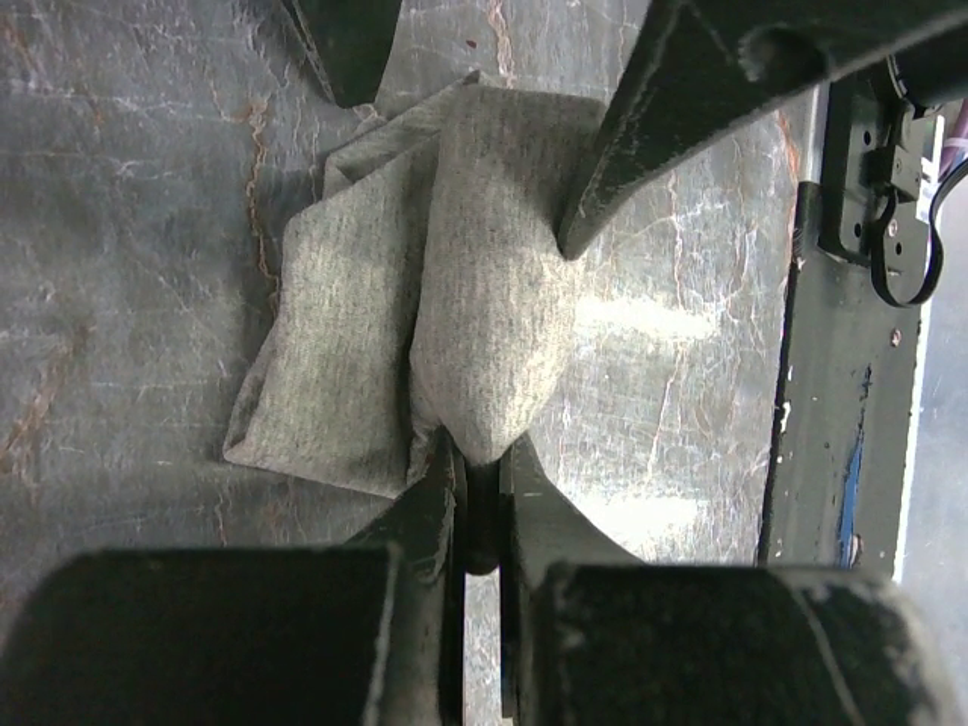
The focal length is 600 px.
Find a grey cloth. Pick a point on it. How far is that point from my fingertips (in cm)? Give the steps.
Where the fingertips would meet: pixel (486, 440), depth ≈ 14.9 cm
Grey cloth: pixel (321, 415), depth ≈ 12.6 cm
Forward = object depth − fingertip depth = 12.6 − 14.9 = -2.3 cm
Right of the fingertips ≈ -3.5 cm
Down from the fingertips ≈ -0.8 cm
Total distance = √(forward² + right² + down²) = √((-2.3)² + (-3.5)² + (-0.8)²) = 4.3 cm
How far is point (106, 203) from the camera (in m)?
0.113
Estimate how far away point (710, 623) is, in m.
0.032
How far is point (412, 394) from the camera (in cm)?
14.1
